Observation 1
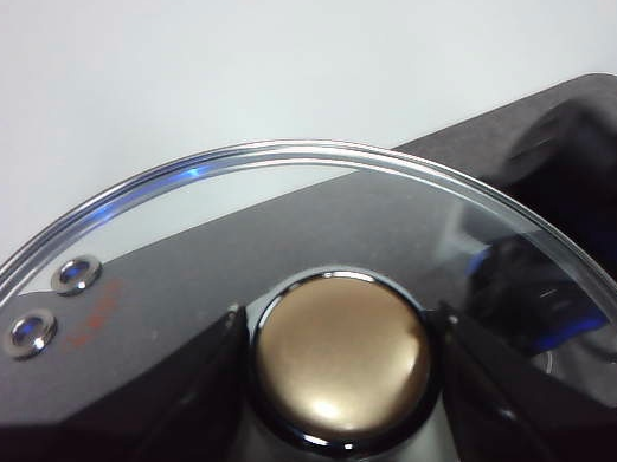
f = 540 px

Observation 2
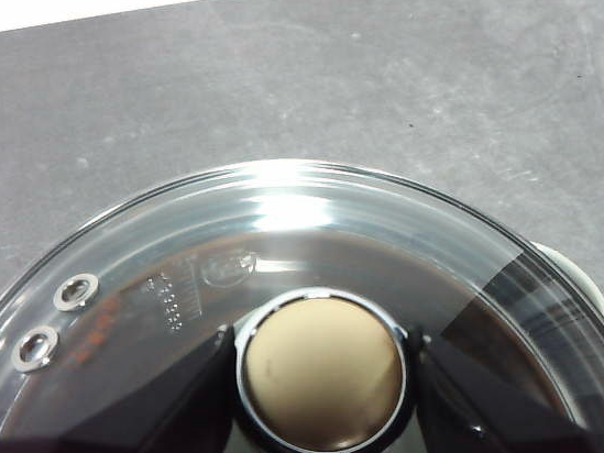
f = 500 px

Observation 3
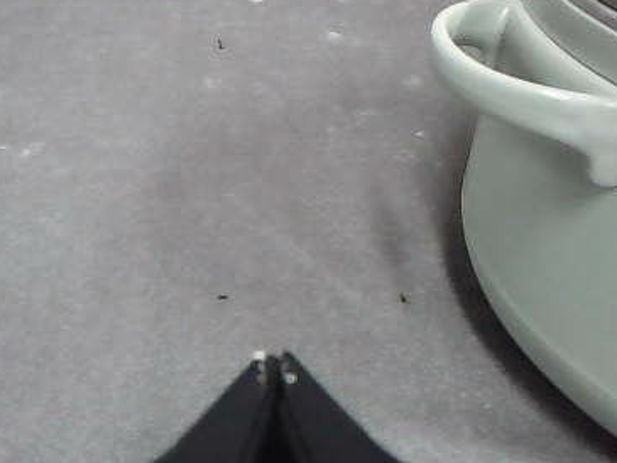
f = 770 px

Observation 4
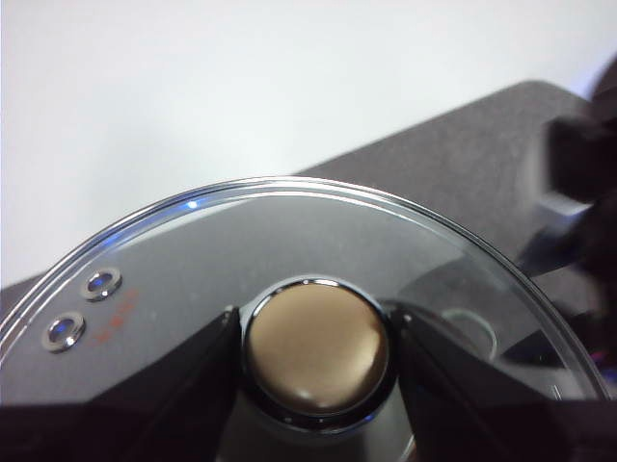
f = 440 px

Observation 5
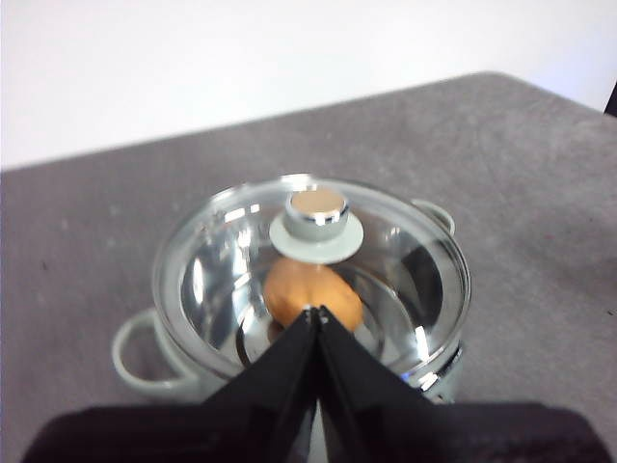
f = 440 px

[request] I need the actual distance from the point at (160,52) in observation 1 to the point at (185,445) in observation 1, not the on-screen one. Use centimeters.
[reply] 71.7
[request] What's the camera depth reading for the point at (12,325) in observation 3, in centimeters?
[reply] 28.7
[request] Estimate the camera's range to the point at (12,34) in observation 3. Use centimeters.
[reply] 49.9
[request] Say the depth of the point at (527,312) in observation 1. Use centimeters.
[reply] 19.0
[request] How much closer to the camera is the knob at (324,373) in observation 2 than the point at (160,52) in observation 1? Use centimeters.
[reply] 61.2
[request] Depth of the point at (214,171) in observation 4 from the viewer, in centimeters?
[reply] 83.0
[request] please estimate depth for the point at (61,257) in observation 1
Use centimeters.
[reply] 20.2
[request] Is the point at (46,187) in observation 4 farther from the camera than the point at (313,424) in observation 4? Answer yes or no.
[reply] yes
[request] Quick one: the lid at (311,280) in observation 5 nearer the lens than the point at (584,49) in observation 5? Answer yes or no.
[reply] yes
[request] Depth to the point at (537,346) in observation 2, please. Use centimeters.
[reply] 16.9
